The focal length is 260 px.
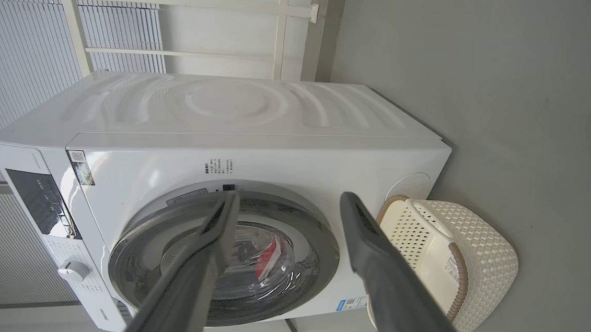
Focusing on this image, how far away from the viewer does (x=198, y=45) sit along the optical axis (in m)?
1.03

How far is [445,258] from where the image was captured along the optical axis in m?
0.55

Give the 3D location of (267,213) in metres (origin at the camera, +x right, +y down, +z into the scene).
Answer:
(-0.049, 0.081, 0.435)

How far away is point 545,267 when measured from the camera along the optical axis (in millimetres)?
379

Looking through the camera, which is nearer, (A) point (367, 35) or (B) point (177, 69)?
(A) point (367, 35)

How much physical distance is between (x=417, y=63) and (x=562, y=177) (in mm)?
373

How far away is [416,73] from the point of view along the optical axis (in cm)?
61.6

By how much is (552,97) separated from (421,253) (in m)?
0.39

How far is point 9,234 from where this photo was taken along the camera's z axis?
40.54 inches

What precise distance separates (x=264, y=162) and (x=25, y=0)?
3.732 ft

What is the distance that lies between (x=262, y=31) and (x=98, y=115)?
0.82 metres

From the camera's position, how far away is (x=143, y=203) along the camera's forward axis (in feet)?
1.40

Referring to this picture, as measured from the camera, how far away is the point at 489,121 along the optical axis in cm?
44.9

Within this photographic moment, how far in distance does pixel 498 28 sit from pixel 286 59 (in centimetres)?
86.3

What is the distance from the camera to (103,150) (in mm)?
365

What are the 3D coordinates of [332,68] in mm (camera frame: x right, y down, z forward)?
(150, -410, 1067)

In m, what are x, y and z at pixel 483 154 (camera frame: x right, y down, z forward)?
(0.332, -0.020, 0.467)

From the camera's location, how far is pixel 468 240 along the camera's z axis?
383 mm

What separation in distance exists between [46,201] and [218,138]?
0.31m

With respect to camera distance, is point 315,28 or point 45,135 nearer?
point 45,135

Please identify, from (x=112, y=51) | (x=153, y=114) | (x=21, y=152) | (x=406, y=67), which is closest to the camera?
(x=21, y=152)

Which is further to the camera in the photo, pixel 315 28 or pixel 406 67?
pixel 315 28

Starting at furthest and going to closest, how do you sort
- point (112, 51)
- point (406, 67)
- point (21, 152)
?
1. point (112, 51)
2. point (406, 67)
3. point (21, 152)
